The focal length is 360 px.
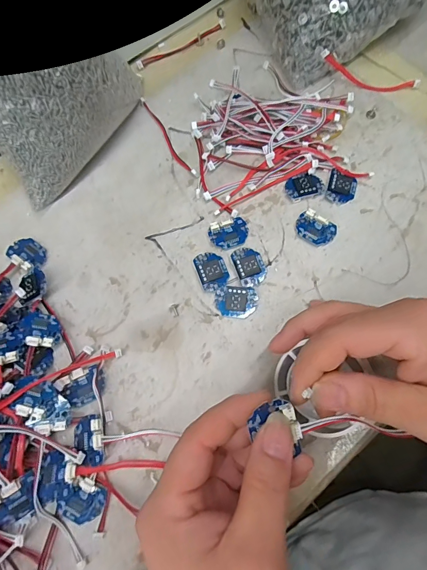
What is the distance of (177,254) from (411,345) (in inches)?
6.61

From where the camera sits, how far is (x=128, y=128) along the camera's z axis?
303 mm

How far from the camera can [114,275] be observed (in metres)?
0.262

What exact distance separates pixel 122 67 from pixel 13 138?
9.7 centimetres

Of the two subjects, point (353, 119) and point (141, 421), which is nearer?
point (141, 421)

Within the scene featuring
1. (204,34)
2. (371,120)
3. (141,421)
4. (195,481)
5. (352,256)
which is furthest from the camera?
(204,34)

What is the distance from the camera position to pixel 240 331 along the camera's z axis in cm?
24.5

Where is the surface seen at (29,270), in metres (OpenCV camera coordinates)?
(-0.134, -0.011, 0.259)

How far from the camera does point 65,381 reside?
233mm

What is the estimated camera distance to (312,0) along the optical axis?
0.276m

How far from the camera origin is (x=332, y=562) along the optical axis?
0.962 ft

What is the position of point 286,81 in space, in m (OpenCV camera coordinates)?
(0.063, -0.175, 0.308)

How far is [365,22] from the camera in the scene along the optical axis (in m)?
0.285

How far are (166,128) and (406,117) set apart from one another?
0.198 meters

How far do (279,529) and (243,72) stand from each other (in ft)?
1.089

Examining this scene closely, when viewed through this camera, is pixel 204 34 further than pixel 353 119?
Yes

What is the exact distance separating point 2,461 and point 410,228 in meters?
0.309

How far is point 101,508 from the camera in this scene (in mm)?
214

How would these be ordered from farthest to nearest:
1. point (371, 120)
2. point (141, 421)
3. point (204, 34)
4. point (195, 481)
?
point (204, 34) → point (371, 120) → point (141, 421) → point (195, 481)

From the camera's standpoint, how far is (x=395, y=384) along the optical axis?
0.513 ft

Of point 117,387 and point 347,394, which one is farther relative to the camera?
point 117,387

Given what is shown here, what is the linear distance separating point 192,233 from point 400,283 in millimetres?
153

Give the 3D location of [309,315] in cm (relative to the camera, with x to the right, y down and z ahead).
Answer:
(5.5, 1.7, 20.6)
